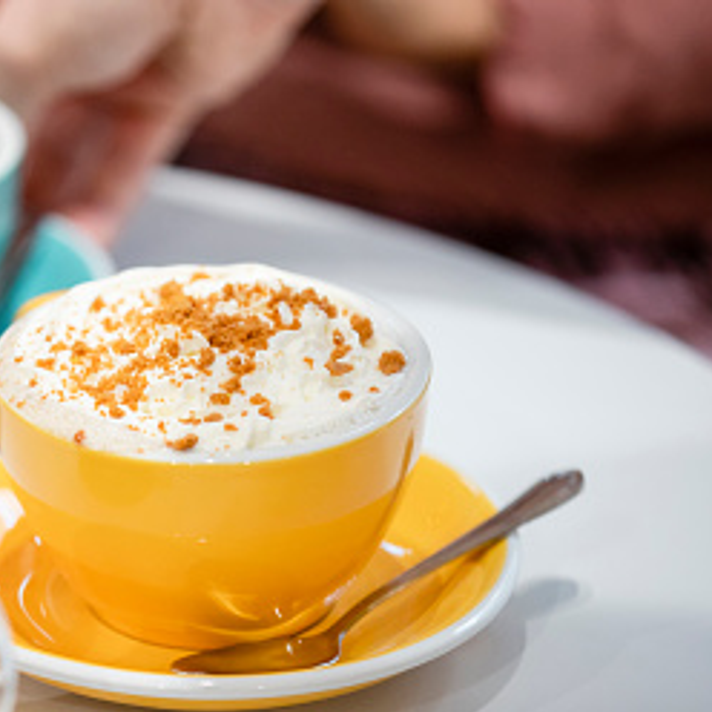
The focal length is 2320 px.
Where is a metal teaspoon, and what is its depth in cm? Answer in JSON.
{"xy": [357, 612], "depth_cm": 58.6}
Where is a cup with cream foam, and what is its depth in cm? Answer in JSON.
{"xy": [208, 443], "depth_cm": 54.1}
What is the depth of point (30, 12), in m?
0.834
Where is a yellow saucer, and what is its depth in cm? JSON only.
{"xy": [150, 664], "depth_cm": 57.4}
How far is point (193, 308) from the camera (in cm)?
57.2
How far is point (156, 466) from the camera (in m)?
0.538
